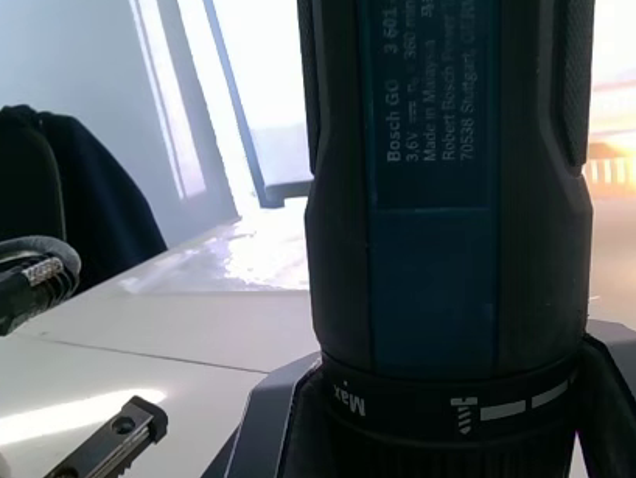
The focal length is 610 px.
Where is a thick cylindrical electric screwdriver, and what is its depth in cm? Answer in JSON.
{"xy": [447, 63], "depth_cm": 6.2}
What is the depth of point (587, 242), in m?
0.073
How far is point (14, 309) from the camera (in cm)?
12.2
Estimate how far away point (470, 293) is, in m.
0.069
